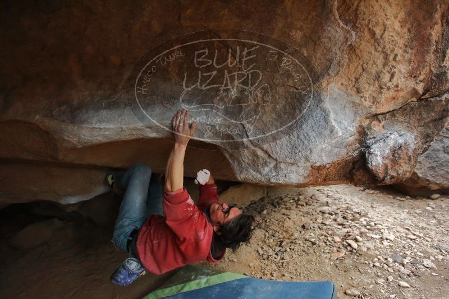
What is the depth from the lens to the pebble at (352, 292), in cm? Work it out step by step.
Edges: (344, 291), (361, 293)
Real span across the line of sight ≈ 9.3 cm
Apparent span = √((361 − 344)² + (293 − 291)²) = 17 px
Focal length ≈ 340 px
Distance = focal length × real span / apparent span = 340 × 9.3 / 17 = 186.0 cm
